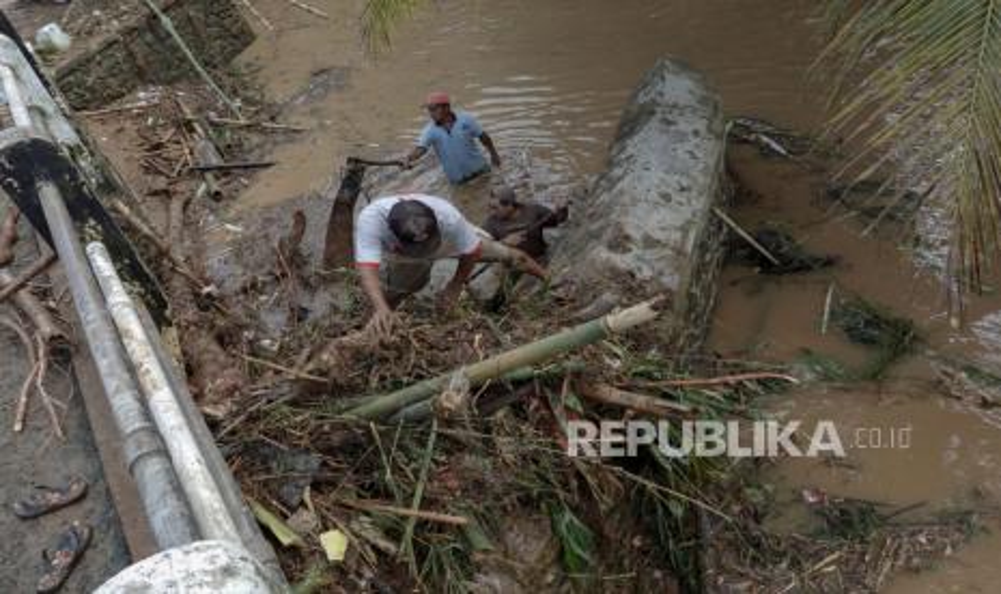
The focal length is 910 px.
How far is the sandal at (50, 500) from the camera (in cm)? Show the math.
Edge pixels: (12, 510), (87, 483)
Actual span ≈ 28.3 cm
Span in the image = √((87 - 12)² + (510 - 483)²) = 80 px
Depth = focal length × actual span / span in the image = 910 × 28.3 / 80 = 321.9 cm
